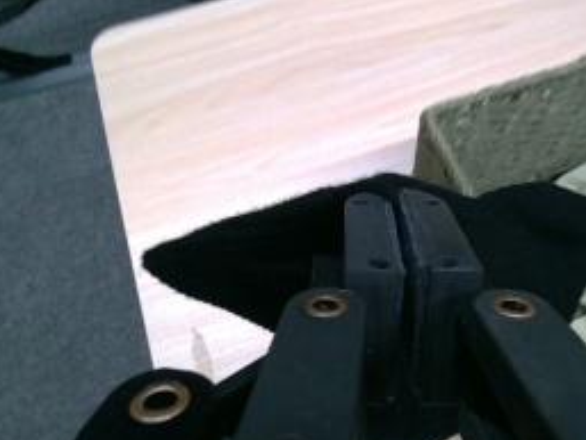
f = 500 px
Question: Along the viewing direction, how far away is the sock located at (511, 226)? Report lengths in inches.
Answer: roughly 6.4 in

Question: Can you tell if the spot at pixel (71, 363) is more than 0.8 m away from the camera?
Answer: yes

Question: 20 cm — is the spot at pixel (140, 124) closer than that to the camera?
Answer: no

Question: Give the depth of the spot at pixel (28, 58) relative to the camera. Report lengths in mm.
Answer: roughly 1319 mm

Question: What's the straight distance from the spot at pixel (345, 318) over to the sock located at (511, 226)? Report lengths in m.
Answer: roughly 0.111 m

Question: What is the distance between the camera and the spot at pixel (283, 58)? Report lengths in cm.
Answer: roughly 42.7 cm

